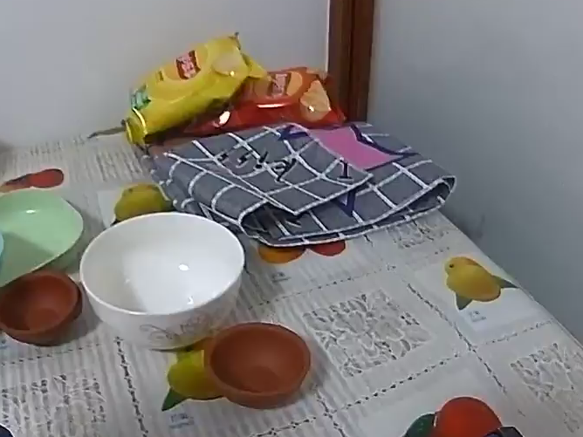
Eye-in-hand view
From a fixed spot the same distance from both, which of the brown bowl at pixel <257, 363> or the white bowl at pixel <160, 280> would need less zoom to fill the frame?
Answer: the white bowl
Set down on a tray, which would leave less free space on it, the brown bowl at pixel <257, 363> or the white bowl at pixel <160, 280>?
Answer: the white bowl
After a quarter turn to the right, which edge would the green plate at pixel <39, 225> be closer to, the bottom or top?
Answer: top
